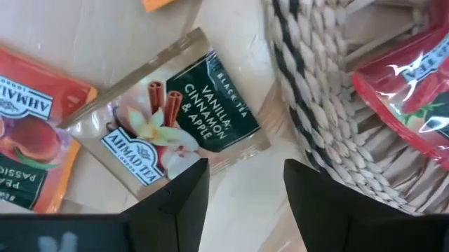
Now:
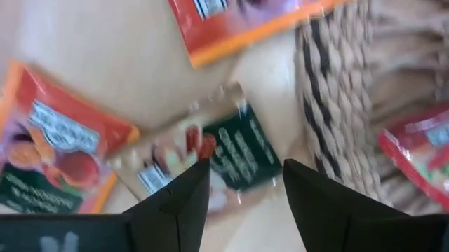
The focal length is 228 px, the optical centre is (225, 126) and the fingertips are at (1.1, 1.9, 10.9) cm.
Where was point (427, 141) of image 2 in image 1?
[403, 82]
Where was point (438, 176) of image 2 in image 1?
[414, 119]
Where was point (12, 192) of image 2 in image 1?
out of view
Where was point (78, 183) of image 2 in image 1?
[38, 154]
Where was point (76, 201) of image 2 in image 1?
[38, 174]
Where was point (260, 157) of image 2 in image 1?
[232, 112]
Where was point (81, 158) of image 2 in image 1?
[35, 126]
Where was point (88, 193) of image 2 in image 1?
[51, 165]
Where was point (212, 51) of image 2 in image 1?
out of view
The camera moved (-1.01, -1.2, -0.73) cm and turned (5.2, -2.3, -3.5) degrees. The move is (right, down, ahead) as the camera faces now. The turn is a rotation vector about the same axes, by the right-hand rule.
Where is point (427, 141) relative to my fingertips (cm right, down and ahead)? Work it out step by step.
Match in image 1: (403, 82)
Lens distortion: small
Corrected for the turn = (403, 82) rotated by (-5.2, 2.3, 3.5) degrees = (418, 113)
Shift in y = 113 - 141 = -28 px
Pixels from centre = 113 - 126 = -13 px
Depth = (focal length * move down - pixels from centre * move ahead) / shift = (228 * (-1.2) - (-13) * (-0.73)) / (-28) = (-273.6 - 9.49) / (-28) = -283.09 / (-28) = 10.1 cm
Right of the camera: about 9.1 cm
Down from the camera: about 0.6 cm
From the fingertips = (right, down, depth) - fingertips = (9.1, 0.6, 10.1) - (1.1, 1.9, 10.9) = (8.0, -1.3, -0.8) cm
Between the fingers? no
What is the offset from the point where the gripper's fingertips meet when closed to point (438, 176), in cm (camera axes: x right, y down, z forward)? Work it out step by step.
Match in image 1: (414, 119)
Lens distortion: small
Corrected for the turn = (414, 119) rotated by (-5.2, 2.3, 3.5) degrees = (430, 152)
Shift in y = 152 - 176 = -24 px
Pixels from centre = 152 - 126 = 26 px
Depth = (focal length * move down - pixels from centre * move ahead) / shift = (228 * (-1.2) - 26 * (-0.73)) / (-24) = (-273.6 - (-18.98)) / (-24) = -254.62 / (-24) = 10.6 cm
Right of the camera = (x - centre x) * depth / focal length = (438 - 225) * 10.6 / 228 = 9.9 cm
Down from the camera = (y - centre y) * depth / focal length = (176 - 126) * 10.6 / 228 = 2.3 cm
From the fingertips = (right, down, depth) - fingertips = (9.9, 2.3, 10.6) - (1.1, 1.9, 10.9) = (8.8, 0.4, -0.3) cm
Between the fingers? no
